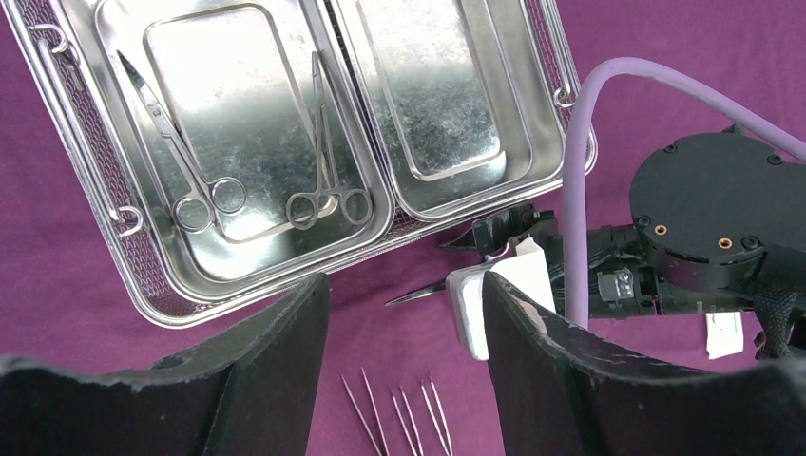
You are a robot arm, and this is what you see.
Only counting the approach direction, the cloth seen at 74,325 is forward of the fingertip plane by 0.051 m.
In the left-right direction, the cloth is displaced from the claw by 0.234 m to the left.
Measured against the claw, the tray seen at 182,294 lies left.
